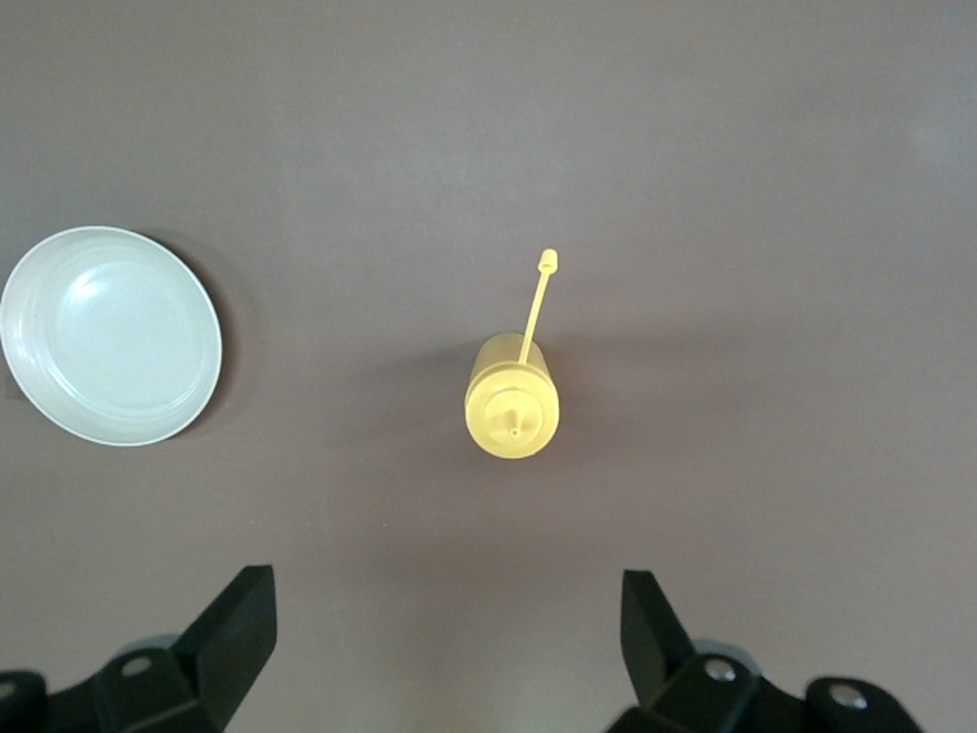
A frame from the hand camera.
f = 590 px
(1) left or right to line up w/ the mustard bottle seen at [512, 405]?
1. left
2. right
Solution: 2
(2) How far in front of the end effector tip, along its axis, is the mustard bottle seen at [512, 405]?
1. 21.7 centimetres
2. 9.3 centimetres
3. 33.1 centimetres
4. 14.2 centimetres
Solution: 1
(3) Would you say the end effector should go up or down, in its camera view, to point directly at the mustard bottle seen at [512, 405]?
1. down
2. up
Solution: 2
